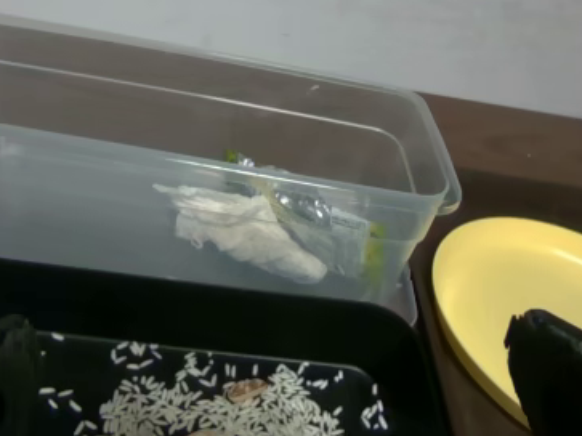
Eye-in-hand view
Camera-to-yellow plate at (x=515, y=265) range, in cm? Digits only. Answer: 36.8
how much do we shift the wrist sideways to center the fingers on the yellow plate at (x=515, y=265)
Give it in cm. Digits only. Positive means left. Answer: -17.3
